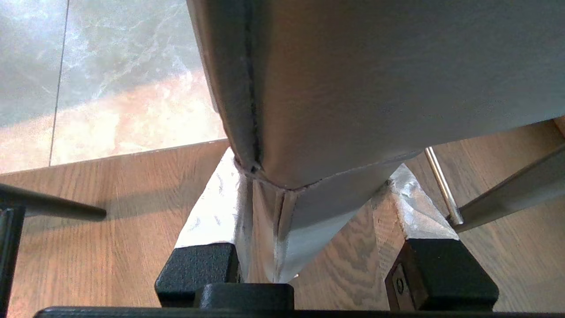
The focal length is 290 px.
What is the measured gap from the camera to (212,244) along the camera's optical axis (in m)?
0.08

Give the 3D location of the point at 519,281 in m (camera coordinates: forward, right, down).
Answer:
(0.591, 0.495, 0.250)

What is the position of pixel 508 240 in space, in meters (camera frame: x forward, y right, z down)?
(0.625, 0.500, 0.173)

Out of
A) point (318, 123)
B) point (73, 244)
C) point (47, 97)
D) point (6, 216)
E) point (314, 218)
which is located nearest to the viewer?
point (318, 123)

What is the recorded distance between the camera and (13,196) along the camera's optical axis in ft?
1.23

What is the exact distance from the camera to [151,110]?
666 mm

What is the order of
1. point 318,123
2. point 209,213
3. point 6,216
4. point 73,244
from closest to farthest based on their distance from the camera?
point 318,123 < point 209,213 < point 6,216 < point 73,244

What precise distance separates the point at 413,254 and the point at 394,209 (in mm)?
18

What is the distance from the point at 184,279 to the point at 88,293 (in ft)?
1.93

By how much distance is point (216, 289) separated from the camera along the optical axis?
0.06m

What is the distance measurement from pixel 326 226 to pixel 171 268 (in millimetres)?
75

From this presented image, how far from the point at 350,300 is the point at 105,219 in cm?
50.6

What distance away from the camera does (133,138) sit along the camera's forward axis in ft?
2.08

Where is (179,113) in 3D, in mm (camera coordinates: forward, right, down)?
(669, -241, -113)

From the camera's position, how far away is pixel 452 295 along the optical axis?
0.214ft

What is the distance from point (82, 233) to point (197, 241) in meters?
0.61

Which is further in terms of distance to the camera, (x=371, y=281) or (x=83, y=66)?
(x=83, y=66)

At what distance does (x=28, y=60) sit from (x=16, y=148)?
0.25 metres

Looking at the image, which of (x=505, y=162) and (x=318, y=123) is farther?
(x=505, y=162)

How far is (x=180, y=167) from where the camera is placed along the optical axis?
0.62 meters

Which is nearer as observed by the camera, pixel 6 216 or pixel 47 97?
pixel 6 216

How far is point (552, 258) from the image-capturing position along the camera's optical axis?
0.62 meters

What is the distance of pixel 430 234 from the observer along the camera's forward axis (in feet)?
0.26
